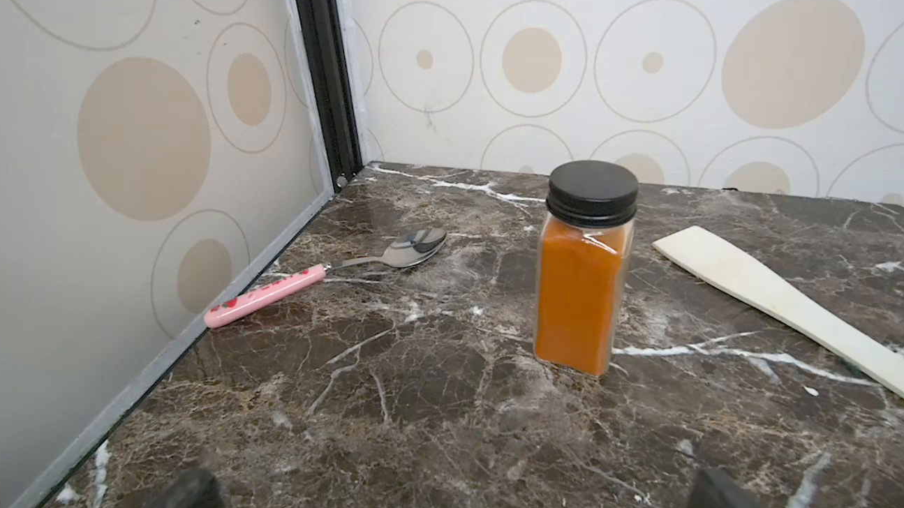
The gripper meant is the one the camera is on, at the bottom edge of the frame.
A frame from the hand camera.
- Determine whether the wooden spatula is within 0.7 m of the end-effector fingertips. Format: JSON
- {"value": true}
